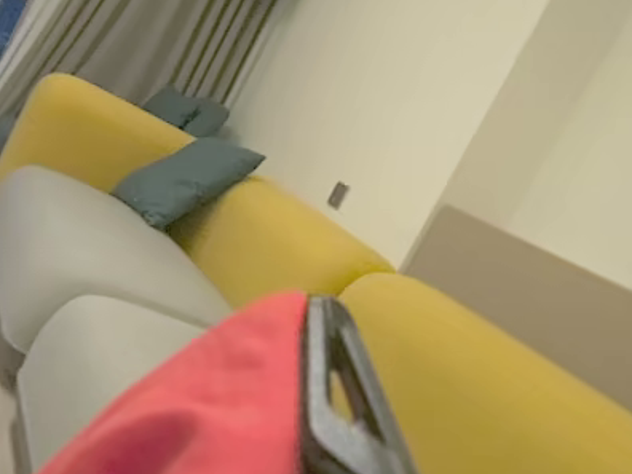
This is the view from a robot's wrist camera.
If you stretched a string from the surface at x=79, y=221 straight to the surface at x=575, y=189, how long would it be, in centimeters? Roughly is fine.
142 centimeters.
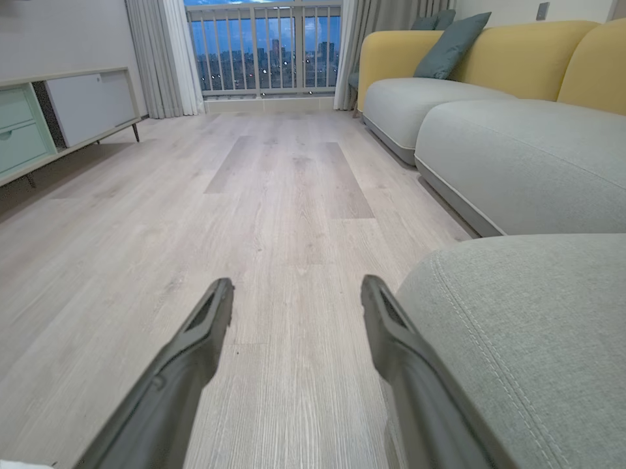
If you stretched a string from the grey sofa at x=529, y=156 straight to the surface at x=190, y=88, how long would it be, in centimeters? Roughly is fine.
330 centimeters.
